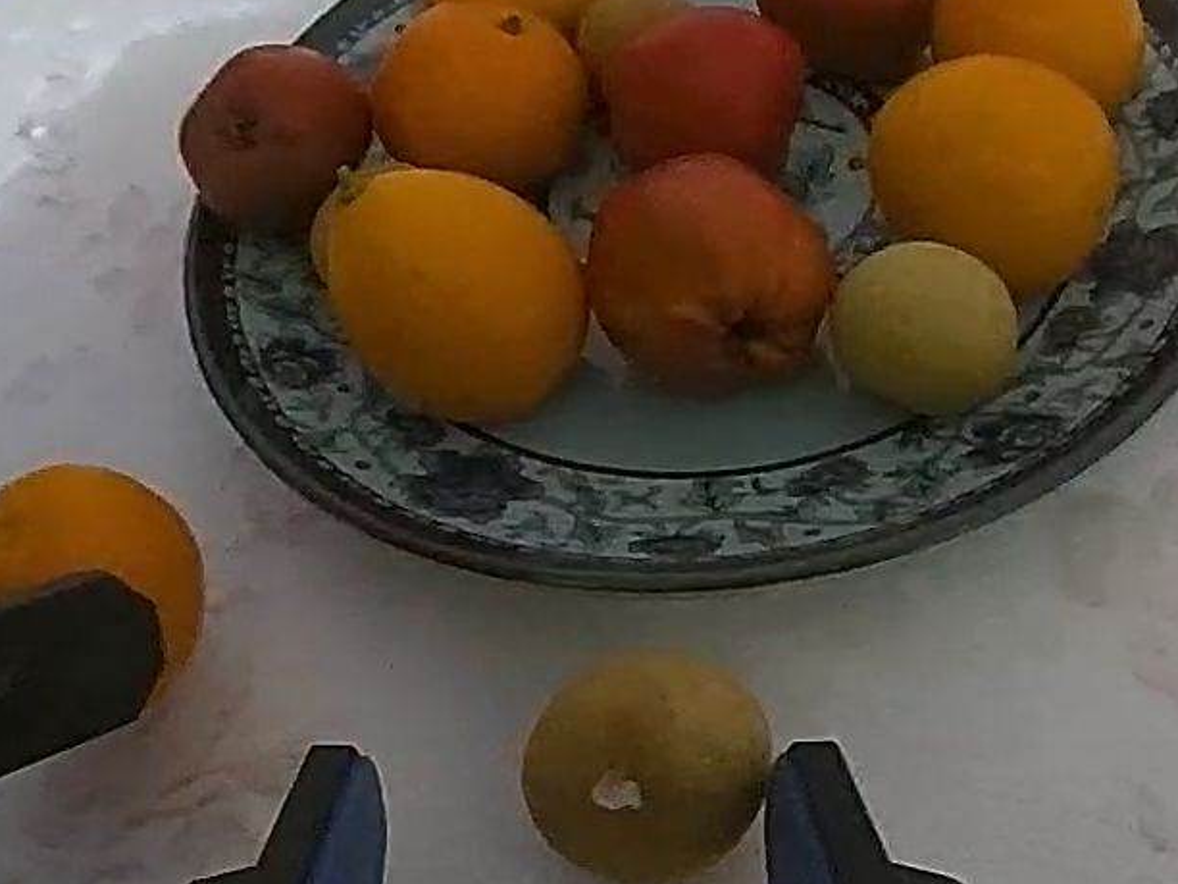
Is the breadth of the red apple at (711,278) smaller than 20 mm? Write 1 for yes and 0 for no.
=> 0
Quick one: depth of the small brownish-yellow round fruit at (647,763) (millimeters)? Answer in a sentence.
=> From the viewpoint of this photo, the small brownish-yellow round fruit at (647,763) is 120 mm away.
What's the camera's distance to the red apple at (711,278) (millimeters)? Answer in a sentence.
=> In camera coordinates, the red apple at (711,278) has a depth of 148 mm.
